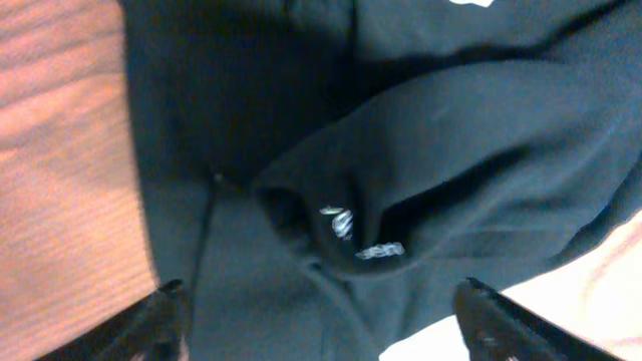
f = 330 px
[request] Project the fingertip-to-black cloth at (x=431, y=115) vector onto the approach axis: how long is it?
[reply] 6 cm
[request] lateral offset of the black cloth at (x=431, y=115) from the gripper fingers?
[reply] 4 cm right
[request] Check the wrist cam and decide if the hand goes up or down to aim at the black cloth at (x=431, y=115).
[reply] Up
